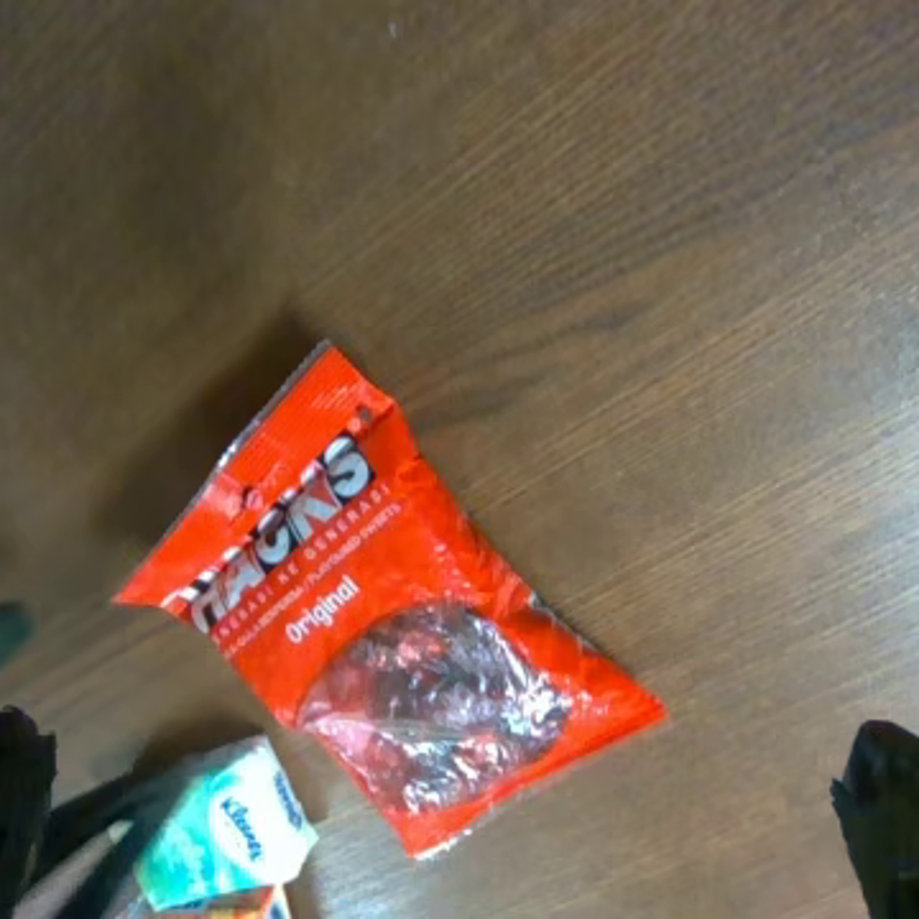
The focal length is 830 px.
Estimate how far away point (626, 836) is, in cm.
31.1
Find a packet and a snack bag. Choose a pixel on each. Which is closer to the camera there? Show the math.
Packet: pixel (236, 838), depth ≈ 32.2 cm
Snack bag: pixel (328, 565), depth ≈ 26.5 cm
Depths: 26.5 < 32.2
Closer: snack bag
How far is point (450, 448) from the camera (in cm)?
28.7
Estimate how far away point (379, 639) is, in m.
0.268
